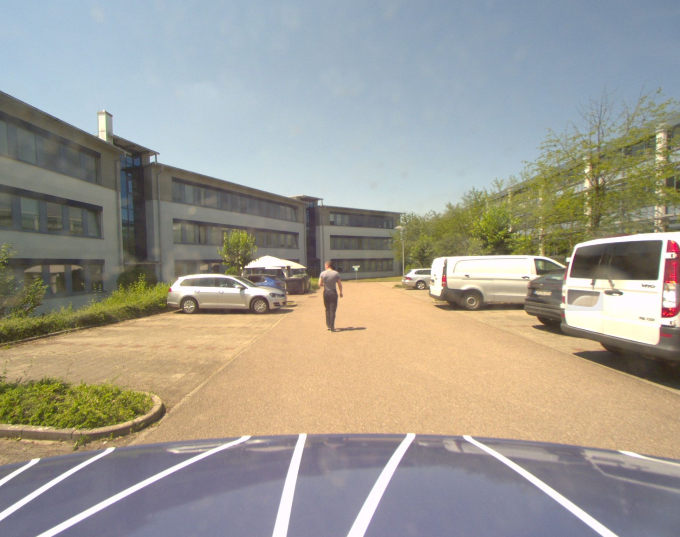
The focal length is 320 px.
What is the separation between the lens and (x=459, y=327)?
9035 mm

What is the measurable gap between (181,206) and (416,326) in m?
21.7

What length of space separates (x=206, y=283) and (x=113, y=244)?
35.9 ft

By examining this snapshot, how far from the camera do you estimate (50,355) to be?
5.91 metres

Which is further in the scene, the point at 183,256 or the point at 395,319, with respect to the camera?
the point at 183,256

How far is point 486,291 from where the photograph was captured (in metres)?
11.3

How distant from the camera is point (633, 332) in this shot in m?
4.50

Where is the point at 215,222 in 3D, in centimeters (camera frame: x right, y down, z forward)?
(-1108, -405, 2703)

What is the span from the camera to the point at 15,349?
6.04 metres

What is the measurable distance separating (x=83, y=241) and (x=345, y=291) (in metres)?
16.4

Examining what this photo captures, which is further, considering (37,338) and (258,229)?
(258,229)

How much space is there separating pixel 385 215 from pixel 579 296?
45.1 m

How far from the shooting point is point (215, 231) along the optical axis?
27466 millimetres

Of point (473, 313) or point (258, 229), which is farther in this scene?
point (258, 229)

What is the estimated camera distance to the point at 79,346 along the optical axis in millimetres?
6725

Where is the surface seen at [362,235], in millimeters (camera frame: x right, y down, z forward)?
(2872, -4771, 46784)

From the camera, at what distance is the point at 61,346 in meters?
6.59

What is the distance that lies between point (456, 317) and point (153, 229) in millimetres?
21156

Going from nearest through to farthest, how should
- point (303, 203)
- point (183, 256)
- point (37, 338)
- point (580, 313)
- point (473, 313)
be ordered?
point (580, 313) → point (37, 338) → point (473, 313) → point (183, 256) → point (303, 203)

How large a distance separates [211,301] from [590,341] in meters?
10.3

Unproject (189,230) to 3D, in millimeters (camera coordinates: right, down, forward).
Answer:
(-12406, -3082, 24787)

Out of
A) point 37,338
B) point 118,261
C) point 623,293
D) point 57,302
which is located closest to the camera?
point 623,293

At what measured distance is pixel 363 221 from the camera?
154ft
